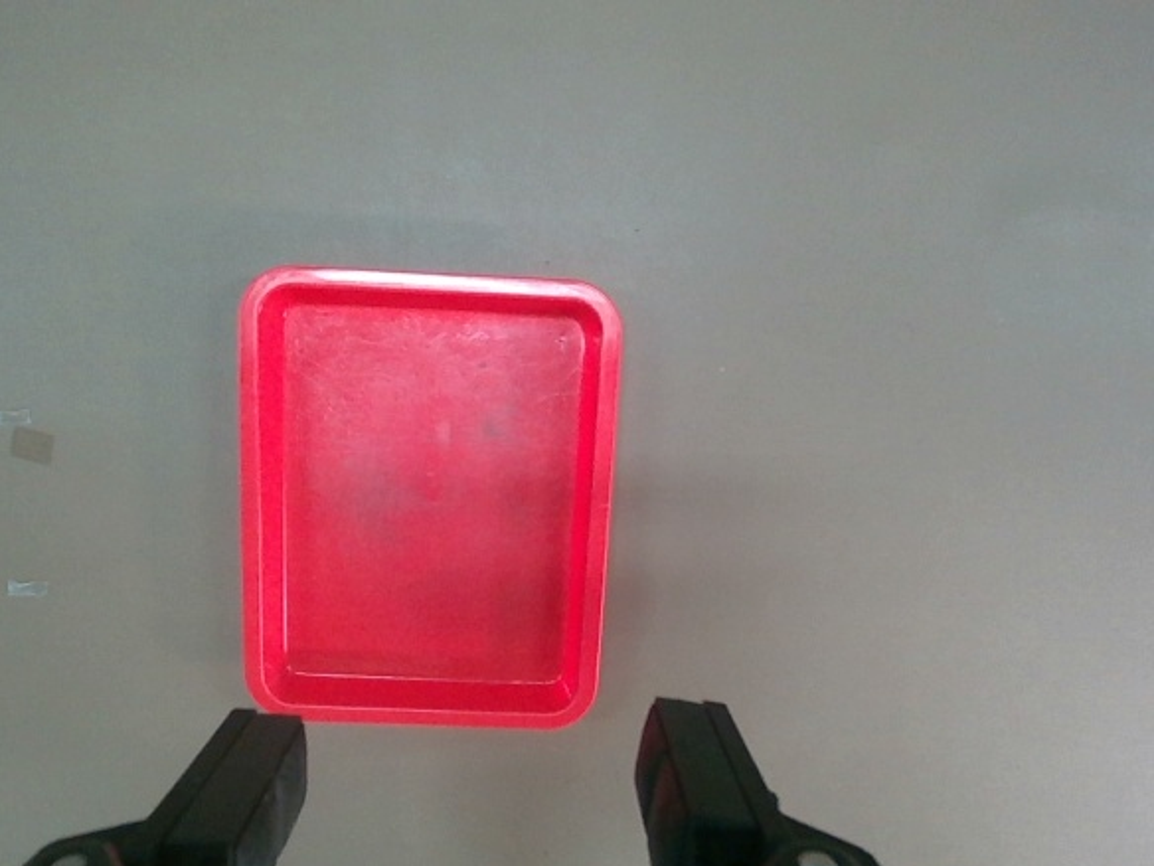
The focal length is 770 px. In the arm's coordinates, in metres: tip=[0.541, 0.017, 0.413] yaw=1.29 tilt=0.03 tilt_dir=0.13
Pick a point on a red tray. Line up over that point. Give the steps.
Red tray: pixel (431, 416)
Going straight down, the gripper lands at: (499, 476)
Gap right in the picture ≈ -0.049 m
Gap up in the picture ≈ 0.046 m
Picture right, in the arm's axes = (cos(yaw), sin(yaw)) = (cos(1.29), sin(1.29)) = (0.277, 0.961)
Picture up, in the arm's axes = (-sin(yaw), cos(yaw)) = (-0.961, 0.277)
Move = gap right · picture right + gap up · picture up = -0.049 · (0.277, 0.961) + 0.046 · (-0.961, 0.277) = (-0.058, -0.034) m
Goal = tip + move = (0.541, 0.017) + (-0.058, -0.034) = (0.483, -0.017) m
Length of the move = √((-0.058)² + (-0.034)²) = 0.067 m
Lined up already (within 0.02 m)? 0.067 ≥ 0.02, so no
